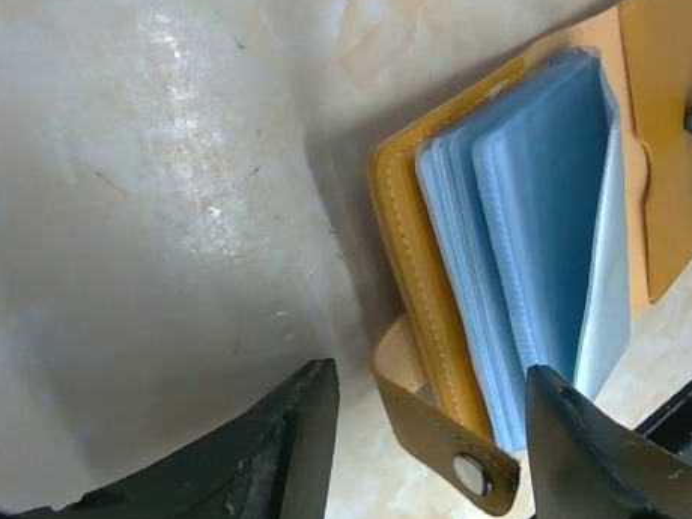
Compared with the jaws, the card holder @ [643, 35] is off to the right.
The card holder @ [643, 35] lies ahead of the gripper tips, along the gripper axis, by 4in.
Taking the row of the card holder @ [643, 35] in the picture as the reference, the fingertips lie below it.
